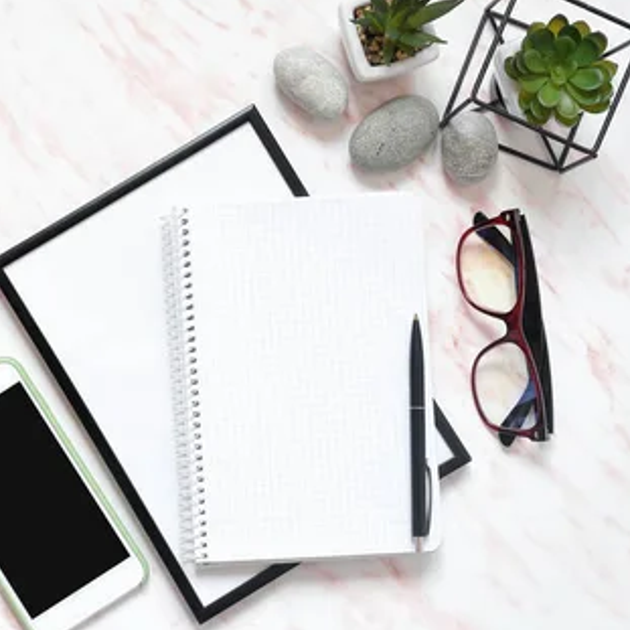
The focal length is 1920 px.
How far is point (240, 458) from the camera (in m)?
1.122
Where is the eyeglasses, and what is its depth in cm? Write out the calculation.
Pixel: (523, 327)
Endpoints: (495, 217), (521, 436)
Size in the image = √((521 − 495)² + (436 − 217)²) = 221 px
Physical size ≈ 13.2 cm
Depth = focal length × physical size ÷ size in the image = 1920 × 13.2 ÷ 221 = 114.7 cm
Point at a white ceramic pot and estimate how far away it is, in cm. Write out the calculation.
Pixel: (363, 61)
Endpoints: (341, 33), (418, 67)
Size in the image = √((418 − 341)² + (67 − 33)²) = 84 px
Physical size ≈ 5.0 cm
Depth = focal length × physical size ÷ size in the image = 1920 × 5.0 ÷ 84 = 114.3 cm
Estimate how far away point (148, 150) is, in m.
1.157
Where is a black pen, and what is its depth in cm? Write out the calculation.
Pixel: (418, 442)
Endpoints: (416, 317), (418, 552)
Size in the image = √((418 − 416)² + (552 − 317)²) = 235 px
Physical size ≈ 13.6 cm
Depth = focal length × physical size ÷ size in the image = 1920 × 13.6 ÷ 235 = 111.1 cm
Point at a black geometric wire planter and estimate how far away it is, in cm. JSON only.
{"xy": [517, 27], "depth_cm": 114.2}
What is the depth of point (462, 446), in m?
1.141
